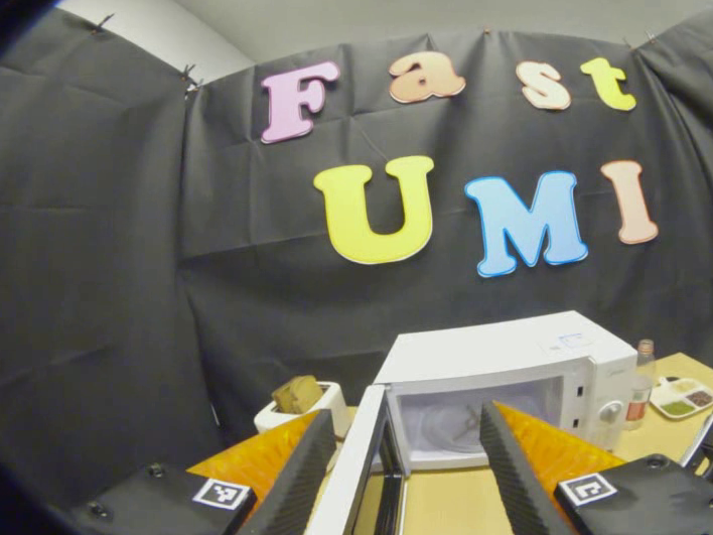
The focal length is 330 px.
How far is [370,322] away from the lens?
92.4 centimetres

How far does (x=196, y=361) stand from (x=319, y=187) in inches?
29.08

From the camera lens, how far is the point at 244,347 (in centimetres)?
95.8

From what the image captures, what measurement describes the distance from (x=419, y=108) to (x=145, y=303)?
108.5cm

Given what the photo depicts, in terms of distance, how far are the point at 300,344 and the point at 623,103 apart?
1.596 meters

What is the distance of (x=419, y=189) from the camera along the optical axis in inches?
36.32

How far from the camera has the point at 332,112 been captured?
100.5 centimetres

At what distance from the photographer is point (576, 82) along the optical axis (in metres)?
0.829

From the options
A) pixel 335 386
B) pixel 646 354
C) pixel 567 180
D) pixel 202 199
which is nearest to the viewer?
pixel 646 354

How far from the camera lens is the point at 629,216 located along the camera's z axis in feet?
2.524

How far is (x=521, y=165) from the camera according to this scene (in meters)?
0.876

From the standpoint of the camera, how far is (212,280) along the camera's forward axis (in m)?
0.955

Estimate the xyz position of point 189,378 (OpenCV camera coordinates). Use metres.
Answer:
(-0.535, 0.387, 0.862)

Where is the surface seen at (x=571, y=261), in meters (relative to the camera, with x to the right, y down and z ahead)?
(0.655, -0.021, 0.829)

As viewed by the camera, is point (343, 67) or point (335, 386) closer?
point (335, 386)

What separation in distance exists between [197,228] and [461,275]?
0.853m

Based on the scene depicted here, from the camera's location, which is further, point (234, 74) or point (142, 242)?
point (234, 74)

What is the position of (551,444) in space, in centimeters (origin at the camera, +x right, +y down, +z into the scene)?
(6.8, 7.5, 8.5)

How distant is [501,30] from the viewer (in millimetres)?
864

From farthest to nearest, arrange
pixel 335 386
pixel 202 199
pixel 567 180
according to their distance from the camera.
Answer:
pixel 202 199 > pixel 567 180 > pixel 335 386

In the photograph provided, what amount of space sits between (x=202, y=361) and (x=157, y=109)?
1050mm

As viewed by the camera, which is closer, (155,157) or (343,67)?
(155,157)

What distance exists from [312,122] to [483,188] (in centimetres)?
63.3
